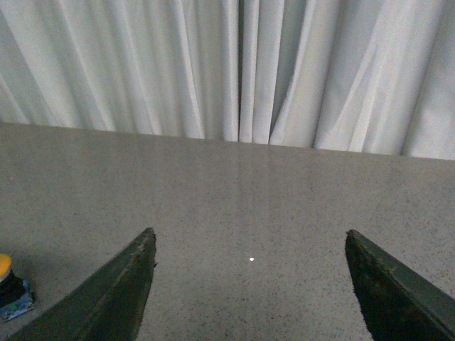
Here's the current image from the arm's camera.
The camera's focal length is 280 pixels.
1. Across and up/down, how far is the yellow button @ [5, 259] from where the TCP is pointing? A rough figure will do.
10 inches to the left, then 6 inches down
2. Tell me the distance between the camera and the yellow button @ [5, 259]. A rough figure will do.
about 12 inches
